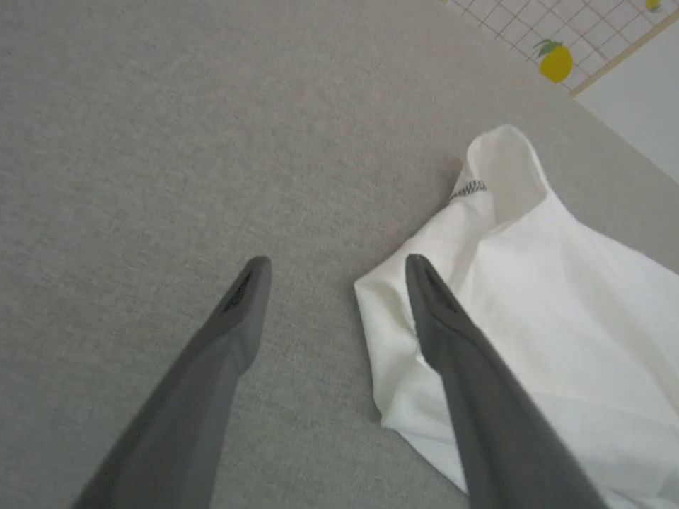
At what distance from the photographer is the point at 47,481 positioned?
0.414ft

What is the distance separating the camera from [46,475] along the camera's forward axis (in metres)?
0.126

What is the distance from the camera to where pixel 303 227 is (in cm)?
19.5

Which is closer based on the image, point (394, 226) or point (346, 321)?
point (346, 321)

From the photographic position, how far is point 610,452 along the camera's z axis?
0.698ft

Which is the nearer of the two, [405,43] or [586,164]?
[405,43]

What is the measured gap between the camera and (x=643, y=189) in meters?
0.350

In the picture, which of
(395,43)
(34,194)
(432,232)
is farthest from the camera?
(395,43)

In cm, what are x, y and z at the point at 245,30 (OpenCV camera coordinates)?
(-6.4, -15.2, 22.6)

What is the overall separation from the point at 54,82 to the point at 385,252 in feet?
0.662

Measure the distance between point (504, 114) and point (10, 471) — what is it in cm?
38.1

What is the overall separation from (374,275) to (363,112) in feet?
0.397

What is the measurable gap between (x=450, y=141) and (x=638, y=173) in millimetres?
250

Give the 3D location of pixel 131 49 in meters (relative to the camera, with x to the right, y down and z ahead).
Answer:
(-0.121, -0.120, 0.190)

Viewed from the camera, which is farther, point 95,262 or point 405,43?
point 405,43

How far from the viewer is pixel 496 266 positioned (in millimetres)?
223

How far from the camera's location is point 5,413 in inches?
5.01

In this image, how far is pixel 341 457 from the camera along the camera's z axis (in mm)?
173

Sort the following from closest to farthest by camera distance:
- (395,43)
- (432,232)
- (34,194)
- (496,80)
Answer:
1. (34,194)
2. (432,232)
3. (395,43)
4. (496,80)

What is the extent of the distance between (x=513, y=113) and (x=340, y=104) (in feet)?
0.559

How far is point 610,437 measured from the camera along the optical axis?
0.217m

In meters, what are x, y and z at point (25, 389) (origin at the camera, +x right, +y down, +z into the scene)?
(-0.125, 0.054, 0.132)

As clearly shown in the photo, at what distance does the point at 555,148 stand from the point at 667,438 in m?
0.233
